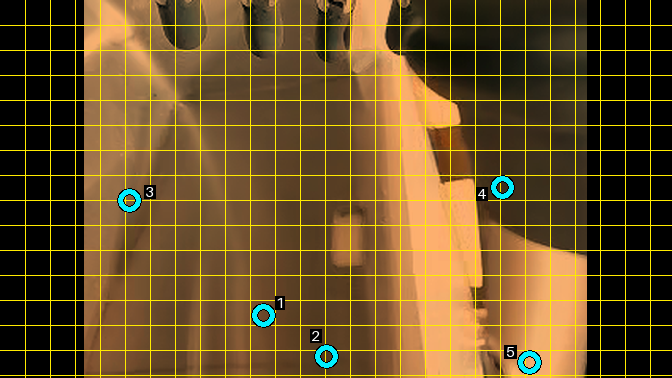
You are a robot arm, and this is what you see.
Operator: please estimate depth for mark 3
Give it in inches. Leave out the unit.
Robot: 16.6
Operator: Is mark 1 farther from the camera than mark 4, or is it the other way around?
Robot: mark 1
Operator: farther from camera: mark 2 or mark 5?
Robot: mark 2
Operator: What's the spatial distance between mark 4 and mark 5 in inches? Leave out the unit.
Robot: 1.2
